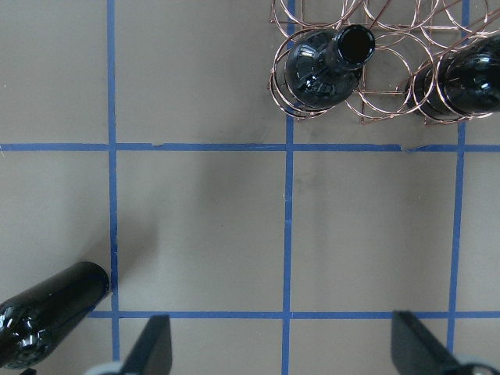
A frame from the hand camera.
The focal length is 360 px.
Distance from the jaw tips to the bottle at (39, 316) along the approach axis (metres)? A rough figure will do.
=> about 0.20 metres
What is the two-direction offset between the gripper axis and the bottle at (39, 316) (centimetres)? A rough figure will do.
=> left: 23 centimetres; down: 9 centimetres
